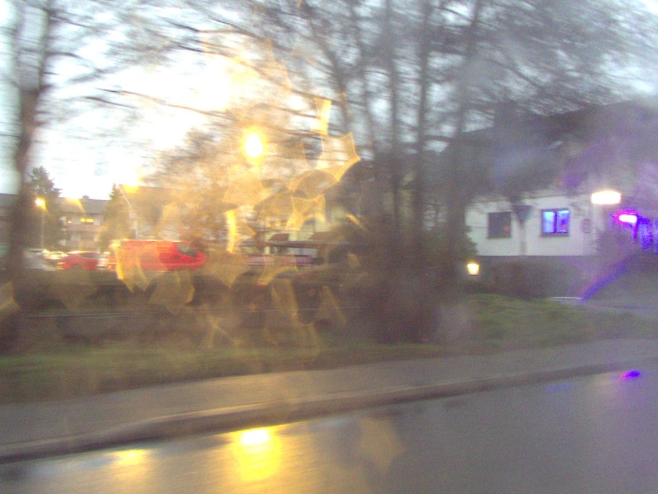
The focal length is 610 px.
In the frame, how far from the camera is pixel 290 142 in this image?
55.5 feet

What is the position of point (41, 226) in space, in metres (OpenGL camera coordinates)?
(-4.11, 0.29, -8.36)

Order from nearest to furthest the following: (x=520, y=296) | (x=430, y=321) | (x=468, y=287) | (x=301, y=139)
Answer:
(x=430, y=321) < (x=301, y=139) < (x=520, y=296) < (x=468, y=287)

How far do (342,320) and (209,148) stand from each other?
5.50 meters

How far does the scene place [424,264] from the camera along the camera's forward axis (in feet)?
48.5

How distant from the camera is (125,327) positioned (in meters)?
12.7

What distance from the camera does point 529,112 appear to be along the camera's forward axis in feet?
31.7

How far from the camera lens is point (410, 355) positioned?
9.14 meters

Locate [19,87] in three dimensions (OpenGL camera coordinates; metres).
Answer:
(-4.68, 2.32, -8.79)

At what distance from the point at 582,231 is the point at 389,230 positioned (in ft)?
42.7

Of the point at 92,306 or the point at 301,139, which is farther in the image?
the point at 301,139

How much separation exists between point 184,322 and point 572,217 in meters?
22.9

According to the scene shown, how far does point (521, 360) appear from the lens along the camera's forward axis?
9.12 meters

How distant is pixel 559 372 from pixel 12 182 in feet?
26.9

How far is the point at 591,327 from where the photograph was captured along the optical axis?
12.4m

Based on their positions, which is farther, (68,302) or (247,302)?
(247,302)

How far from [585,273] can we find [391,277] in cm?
1294

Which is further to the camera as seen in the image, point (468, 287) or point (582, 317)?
point (468, 287)

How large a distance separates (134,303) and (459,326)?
7.67 metres

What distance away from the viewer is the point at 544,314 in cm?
1489

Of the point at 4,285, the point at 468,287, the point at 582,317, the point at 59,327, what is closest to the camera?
the point at 4,285

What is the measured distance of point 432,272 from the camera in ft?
47.7

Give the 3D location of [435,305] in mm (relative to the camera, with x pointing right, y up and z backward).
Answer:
(2527, -1365, -15132)
